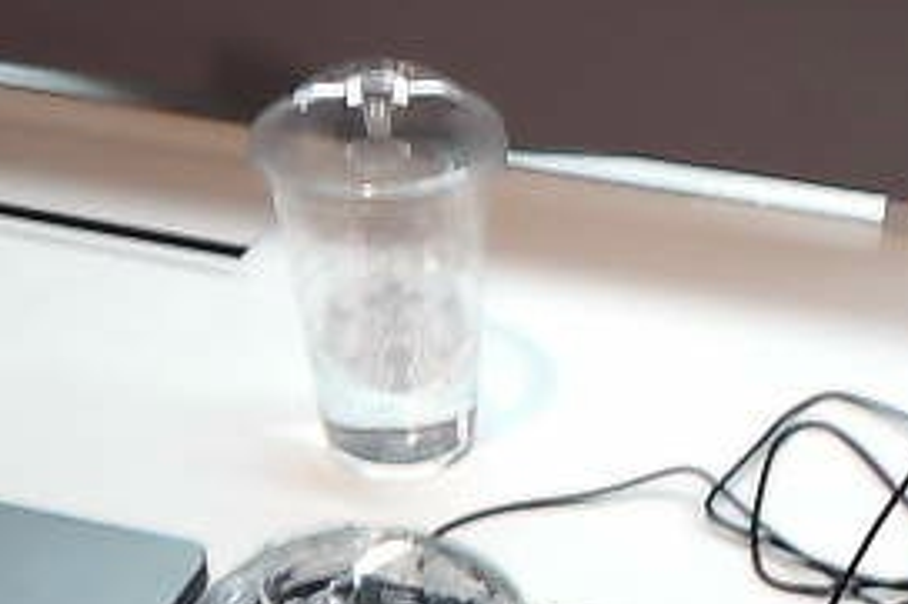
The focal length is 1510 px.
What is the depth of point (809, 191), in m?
0.839
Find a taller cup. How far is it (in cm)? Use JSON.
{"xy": [378, 151], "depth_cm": 55.6}
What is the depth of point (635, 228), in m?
0.801
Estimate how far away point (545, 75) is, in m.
0.801
